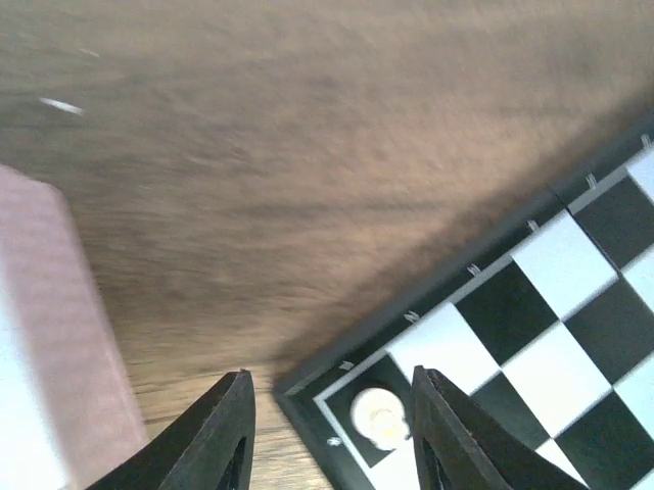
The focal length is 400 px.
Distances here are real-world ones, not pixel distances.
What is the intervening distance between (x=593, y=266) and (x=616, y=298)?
0.015 metres

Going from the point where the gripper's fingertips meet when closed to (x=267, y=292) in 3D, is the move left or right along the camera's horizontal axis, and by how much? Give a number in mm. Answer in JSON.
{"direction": "left", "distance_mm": 28}

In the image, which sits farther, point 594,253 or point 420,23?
point 420,23

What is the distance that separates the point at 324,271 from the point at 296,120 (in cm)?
7.1

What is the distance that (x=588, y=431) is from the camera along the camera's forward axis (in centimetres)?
15.1

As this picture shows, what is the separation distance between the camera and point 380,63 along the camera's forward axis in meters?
0.192

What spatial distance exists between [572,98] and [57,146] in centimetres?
24.3

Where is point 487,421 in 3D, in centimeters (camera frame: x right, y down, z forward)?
(2.6, 2.9, 6.6)

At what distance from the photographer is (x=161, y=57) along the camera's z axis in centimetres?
18.9

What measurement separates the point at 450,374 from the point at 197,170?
0.451 ft

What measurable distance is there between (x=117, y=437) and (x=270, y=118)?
0.470ft

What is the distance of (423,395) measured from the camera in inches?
3.24

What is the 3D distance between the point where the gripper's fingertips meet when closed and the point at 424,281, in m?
0.078

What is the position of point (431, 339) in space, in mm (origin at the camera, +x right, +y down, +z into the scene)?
(39, 35, 155)

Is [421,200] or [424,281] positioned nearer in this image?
[424,281]

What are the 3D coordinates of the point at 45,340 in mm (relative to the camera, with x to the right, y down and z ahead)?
(-91, 29, 126)

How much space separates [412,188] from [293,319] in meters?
0.079

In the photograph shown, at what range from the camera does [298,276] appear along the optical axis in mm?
174

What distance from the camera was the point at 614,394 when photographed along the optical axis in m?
0.154

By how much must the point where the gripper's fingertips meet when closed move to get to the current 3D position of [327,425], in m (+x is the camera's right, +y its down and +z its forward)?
(-0.002, 0.032, 0.054)

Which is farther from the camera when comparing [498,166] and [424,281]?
[498,166]

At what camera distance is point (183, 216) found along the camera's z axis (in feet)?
0.580

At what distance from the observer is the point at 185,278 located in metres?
0.173

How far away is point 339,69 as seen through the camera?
190mm

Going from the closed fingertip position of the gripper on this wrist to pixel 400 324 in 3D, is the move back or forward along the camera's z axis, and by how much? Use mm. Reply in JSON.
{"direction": "forward", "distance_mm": 61}
